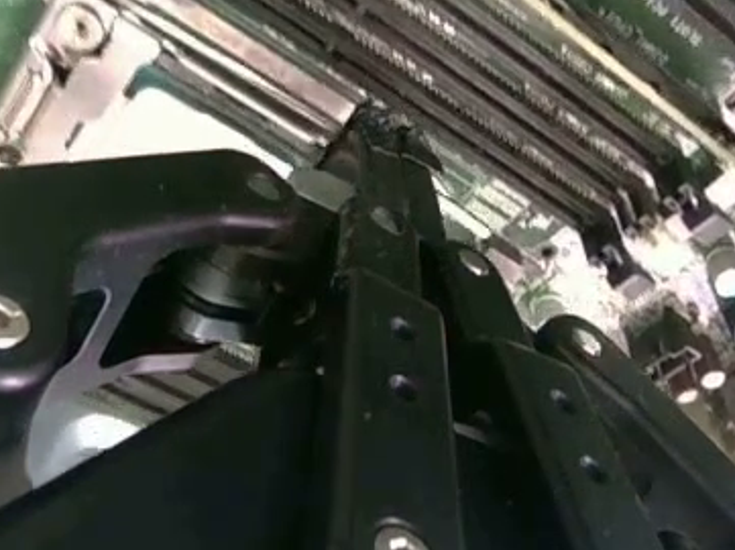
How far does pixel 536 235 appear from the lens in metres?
0.188

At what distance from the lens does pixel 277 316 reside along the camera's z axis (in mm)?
113

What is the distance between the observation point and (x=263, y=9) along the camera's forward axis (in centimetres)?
14.8

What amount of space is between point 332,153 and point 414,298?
61 mm

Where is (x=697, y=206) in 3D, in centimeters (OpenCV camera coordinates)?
(6.5, -1.4, 16.2)

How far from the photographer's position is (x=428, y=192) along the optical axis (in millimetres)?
139

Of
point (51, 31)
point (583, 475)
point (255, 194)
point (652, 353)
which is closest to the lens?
point (583, 475)

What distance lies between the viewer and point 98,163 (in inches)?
3.72

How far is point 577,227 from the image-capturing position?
18.1 centimetres

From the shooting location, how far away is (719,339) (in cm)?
20.9

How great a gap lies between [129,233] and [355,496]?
4.0 centimetres

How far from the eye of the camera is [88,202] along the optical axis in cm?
8.8

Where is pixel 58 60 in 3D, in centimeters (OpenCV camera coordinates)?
(-6.1, -4.3, 15.4)

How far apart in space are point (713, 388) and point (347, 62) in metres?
0.133

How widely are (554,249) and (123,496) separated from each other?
14.3cm

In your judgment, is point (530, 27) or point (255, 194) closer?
point (255, 194)

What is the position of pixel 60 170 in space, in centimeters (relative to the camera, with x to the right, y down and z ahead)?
(-3.5, -1.2, 9.0)

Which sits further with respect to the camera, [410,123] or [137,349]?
[410,123]

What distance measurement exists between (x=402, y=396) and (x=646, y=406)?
0.042 m

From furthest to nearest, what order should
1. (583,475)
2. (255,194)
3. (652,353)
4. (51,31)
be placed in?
(652,353) > (51,31) > (255,194) > (583,475)

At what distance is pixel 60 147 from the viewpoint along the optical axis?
0.542 feet

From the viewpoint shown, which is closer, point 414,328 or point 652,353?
point 414,328

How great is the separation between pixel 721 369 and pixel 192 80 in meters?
0.143
